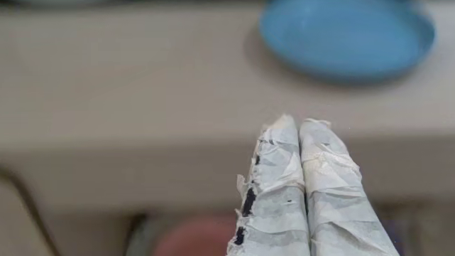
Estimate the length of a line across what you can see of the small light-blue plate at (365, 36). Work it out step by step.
Real size ≈ 19.2 cm
Opposite edges: (260, 24), (433, 44)
Size in pixels = √((433 − 260)² + (44 − 24)²) = 174 px
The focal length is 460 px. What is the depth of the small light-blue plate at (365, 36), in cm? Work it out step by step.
Distance = focal length × real size / size in pixels = 460 × 19.2 / 174 = 50.8 cm
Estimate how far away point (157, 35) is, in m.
0.535
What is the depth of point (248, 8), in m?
0.583
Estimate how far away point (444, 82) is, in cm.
46.8
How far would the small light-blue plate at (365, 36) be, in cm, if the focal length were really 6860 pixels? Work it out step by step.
Distance = focal length × real size / size in pixels = 6860 × 19.2 / 174 = 757.0 cm
